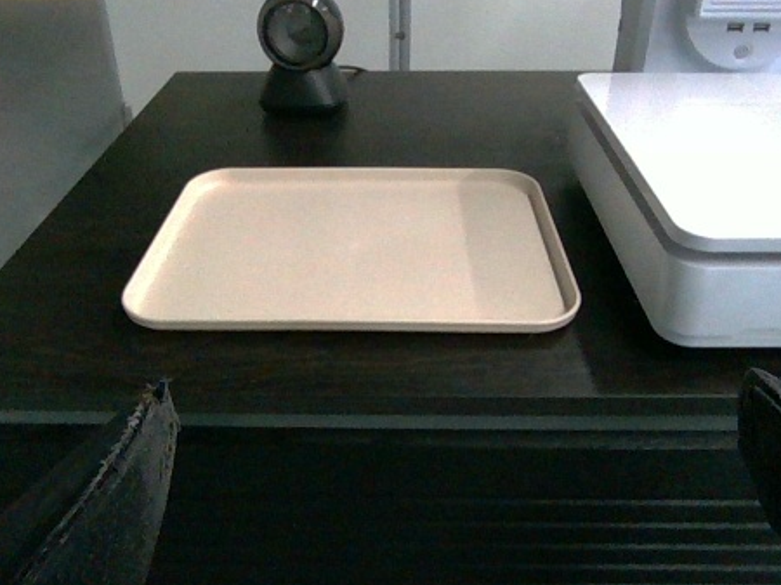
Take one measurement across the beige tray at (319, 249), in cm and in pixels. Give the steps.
Physical size ~ 30.1 cm
Edge pixels: (148, 249), (563, 249)
Apparent size = 563 - 148 = 415 px
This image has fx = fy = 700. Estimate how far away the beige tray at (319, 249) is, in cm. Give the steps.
Depth = focal length * physical size / apparent size = 700 * 30.1 / 415 = 50.8 cm
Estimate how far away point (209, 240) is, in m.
0.539
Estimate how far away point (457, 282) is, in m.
0.487
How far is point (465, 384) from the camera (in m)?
0.402
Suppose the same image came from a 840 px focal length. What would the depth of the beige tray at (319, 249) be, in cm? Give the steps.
Depth = focal length * physical size / apparent size = 840 * 30.1 / 415 = 60.9 cm
